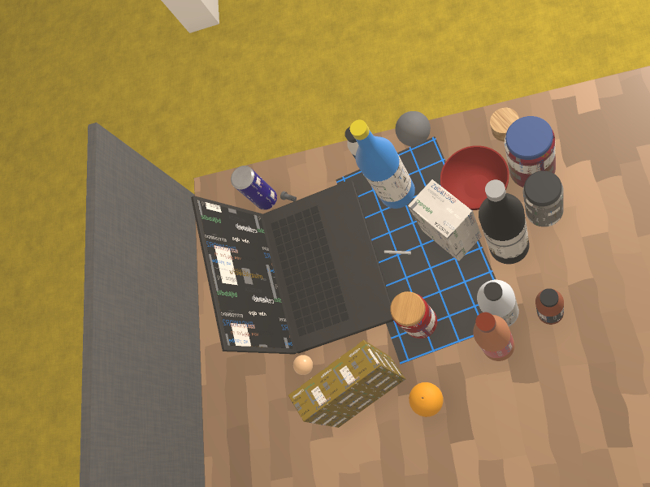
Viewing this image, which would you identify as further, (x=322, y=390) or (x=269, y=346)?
(x=269, y=346)

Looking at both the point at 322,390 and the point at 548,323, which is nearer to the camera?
the point at 322,390

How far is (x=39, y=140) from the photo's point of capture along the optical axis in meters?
3.064

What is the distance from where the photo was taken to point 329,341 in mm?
1375

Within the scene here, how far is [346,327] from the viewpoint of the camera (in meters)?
1.371

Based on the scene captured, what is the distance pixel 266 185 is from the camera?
1.467 meters

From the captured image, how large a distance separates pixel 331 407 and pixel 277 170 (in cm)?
59.4

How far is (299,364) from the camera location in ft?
4.431

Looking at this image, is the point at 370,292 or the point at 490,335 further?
the point at 370,292

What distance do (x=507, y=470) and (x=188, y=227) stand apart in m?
0.908

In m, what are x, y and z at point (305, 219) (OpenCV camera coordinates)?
(-0.043, -0.052, 1.472)

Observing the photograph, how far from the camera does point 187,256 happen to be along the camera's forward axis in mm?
1622

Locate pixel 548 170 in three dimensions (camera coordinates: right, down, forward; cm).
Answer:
(41.8, -13.8, 127.9)

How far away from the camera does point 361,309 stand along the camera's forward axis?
4.504 feet

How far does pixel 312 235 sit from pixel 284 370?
0.945 ft

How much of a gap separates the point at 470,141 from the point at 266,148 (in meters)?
1.366

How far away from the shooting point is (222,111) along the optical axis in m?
2.788
